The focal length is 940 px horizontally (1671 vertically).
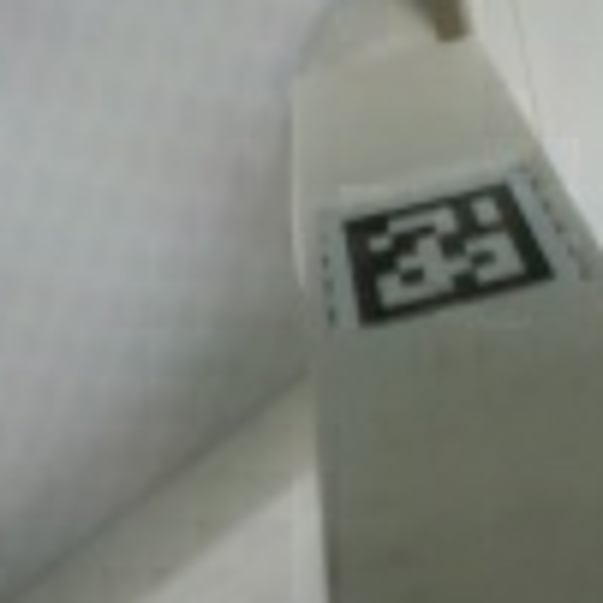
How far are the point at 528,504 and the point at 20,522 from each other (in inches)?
5.90

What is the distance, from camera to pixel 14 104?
186mm

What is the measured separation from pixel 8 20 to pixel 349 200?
3.36 inches

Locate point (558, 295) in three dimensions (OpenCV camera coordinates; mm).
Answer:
(27, 0, 97)

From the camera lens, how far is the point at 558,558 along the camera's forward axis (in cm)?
6.9

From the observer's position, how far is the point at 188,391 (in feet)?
0.650

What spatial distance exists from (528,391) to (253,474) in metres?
0.105

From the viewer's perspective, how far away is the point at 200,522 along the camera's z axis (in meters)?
0.185

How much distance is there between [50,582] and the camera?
201 mm

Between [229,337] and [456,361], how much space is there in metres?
0.109

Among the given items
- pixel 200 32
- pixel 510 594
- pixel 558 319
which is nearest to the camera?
pixel 510 594

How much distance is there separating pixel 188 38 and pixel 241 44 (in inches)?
0.40

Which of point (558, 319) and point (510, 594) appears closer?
point (510, 594)

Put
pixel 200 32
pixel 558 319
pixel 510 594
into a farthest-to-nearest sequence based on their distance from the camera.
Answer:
1. pixel 200 32
2. pixel 558 319
3. pixel 510 594

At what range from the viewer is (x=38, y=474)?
0.657 feet

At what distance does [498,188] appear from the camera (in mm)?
119

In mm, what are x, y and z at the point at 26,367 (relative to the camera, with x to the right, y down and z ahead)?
(-55, 8, 196)

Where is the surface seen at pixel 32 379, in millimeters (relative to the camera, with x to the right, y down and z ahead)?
(-54, 9, 196)

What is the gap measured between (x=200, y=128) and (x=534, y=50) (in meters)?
0.066

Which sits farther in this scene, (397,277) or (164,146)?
(164,146)

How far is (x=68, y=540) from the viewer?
20.3cm

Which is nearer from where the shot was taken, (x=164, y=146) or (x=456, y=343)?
(x=456, y=343)

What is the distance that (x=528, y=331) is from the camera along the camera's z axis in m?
0.093
